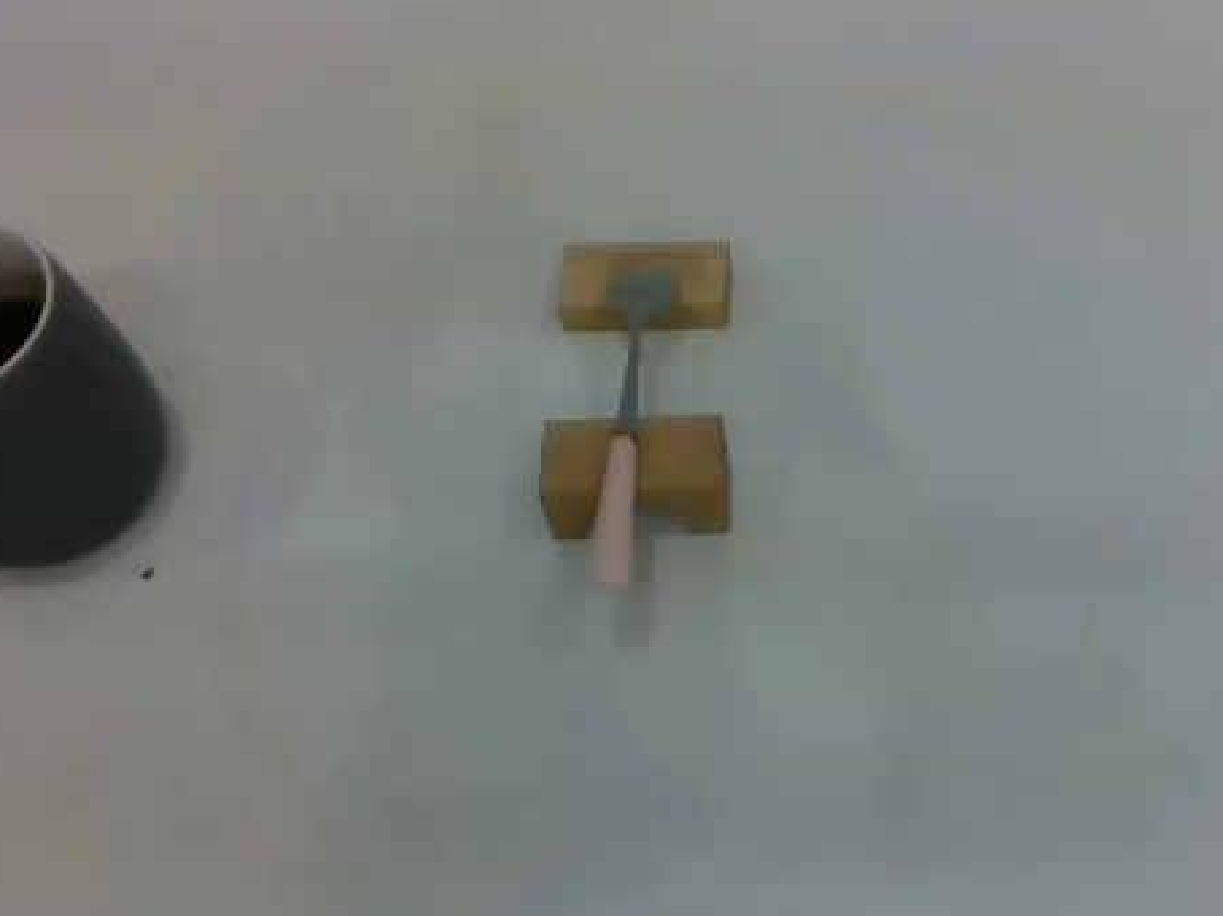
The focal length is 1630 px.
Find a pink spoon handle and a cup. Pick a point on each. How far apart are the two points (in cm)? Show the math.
Pink spoon handle: pixel (623, 456), depth ~ 52.5 cm
Cup: pixel (30, 416), depth ~ 50.7 cm
Offset across the image ~ 18.0 cm
Depth offset = 52.5 - 50.7 = 1.8 cm
Total distance = sqrt(offset across the image**2 + depth offset**2) = sqrt(18.0**2 + 1.8**2) = 18.1 cm
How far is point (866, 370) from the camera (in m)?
0.567
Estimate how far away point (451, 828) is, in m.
0.501
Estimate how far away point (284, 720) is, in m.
0.522
